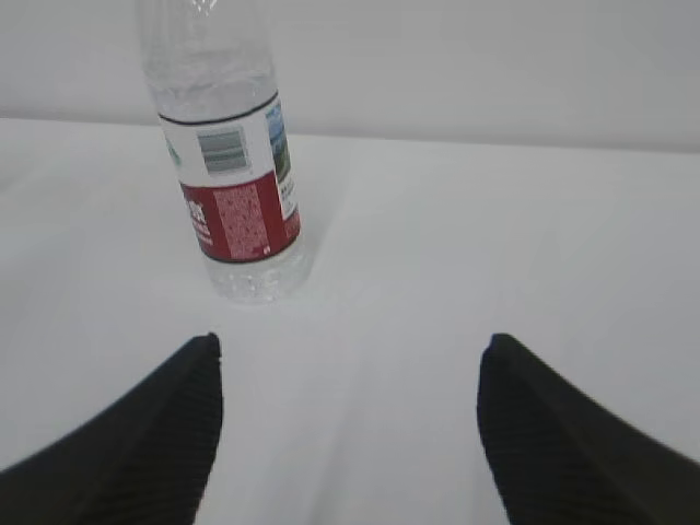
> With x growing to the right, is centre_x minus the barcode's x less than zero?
no
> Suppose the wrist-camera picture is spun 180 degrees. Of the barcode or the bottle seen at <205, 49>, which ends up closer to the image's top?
the barcode
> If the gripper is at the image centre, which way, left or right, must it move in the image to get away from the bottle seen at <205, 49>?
right
